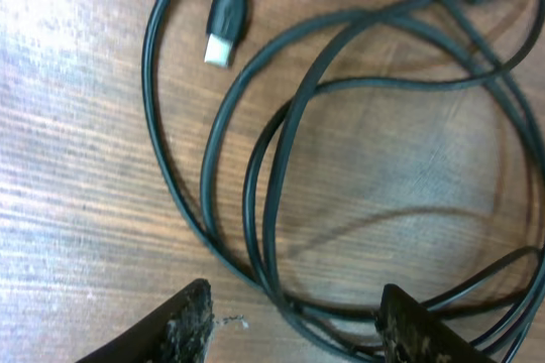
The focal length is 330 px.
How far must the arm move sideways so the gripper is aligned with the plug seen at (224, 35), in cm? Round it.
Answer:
Left: 2 cm
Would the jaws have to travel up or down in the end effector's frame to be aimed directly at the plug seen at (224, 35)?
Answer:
Up
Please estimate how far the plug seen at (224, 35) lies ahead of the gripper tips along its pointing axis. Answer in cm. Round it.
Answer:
Around 4 cm
